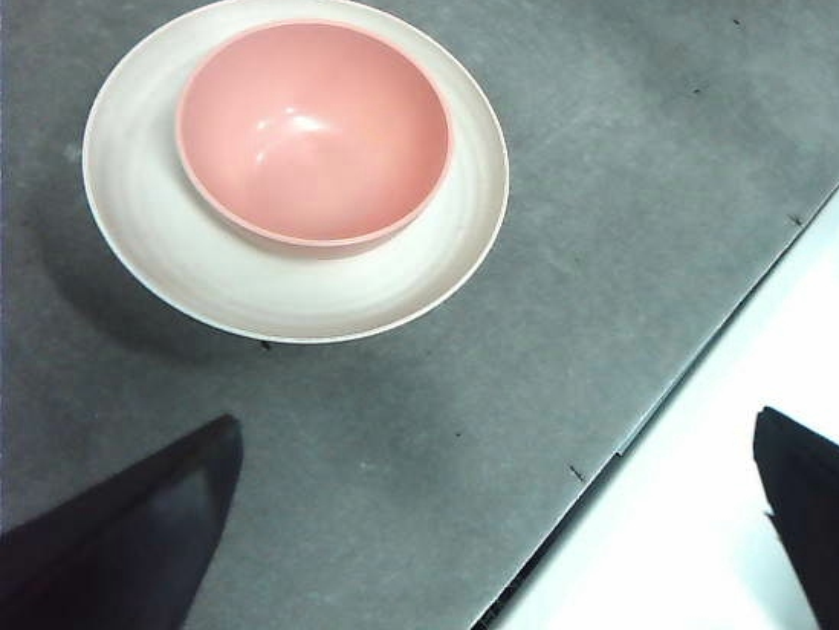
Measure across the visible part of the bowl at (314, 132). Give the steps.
Physical size ≈ 12.4 cm
Edge pixels: (176, 133), (451, 133)
Apparent size = 451 - 176 = 275 px
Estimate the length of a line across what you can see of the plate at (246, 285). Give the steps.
Physical size ≈ 19.8 cm
Edge pixels: (83, 168), (508, 168)
Apparent size = 508 - 83 = 425 px
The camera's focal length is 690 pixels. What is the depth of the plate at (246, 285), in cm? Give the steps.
Distance = focal length · physical size / apparent size = 690 · 19.8 / 425 = 32.1 cm
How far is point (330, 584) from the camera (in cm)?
28.8
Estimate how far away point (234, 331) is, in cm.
29.7
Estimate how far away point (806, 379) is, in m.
0.388
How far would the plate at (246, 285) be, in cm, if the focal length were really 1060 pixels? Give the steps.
Distance = focal length · physical size / apparent size = 1060 · 19.8 / 425 = 49.4 cm
